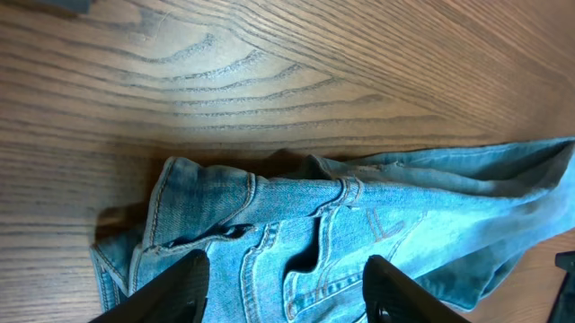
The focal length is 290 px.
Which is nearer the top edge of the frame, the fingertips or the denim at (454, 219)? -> the denim at (454, 219)
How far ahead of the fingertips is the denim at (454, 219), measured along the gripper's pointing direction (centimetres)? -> 18.2
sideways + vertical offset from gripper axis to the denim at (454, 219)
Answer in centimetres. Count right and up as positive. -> (17.7, -12.0)
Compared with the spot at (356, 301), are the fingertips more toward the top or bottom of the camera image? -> top
